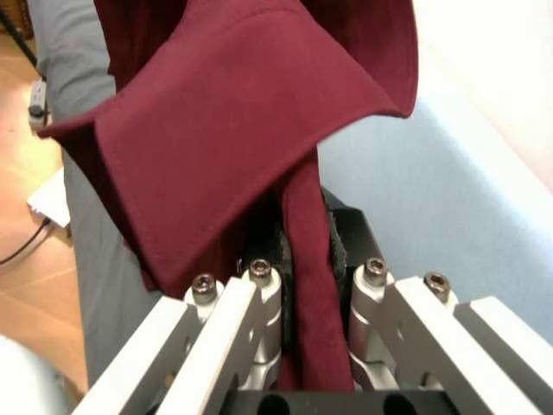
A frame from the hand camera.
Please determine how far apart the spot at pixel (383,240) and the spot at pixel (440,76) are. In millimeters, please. The distance is about 331 mm.
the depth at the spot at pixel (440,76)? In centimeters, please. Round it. Estimated at 68 cm.
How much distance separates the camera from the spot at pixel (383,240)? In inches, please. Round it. That's 28 in.
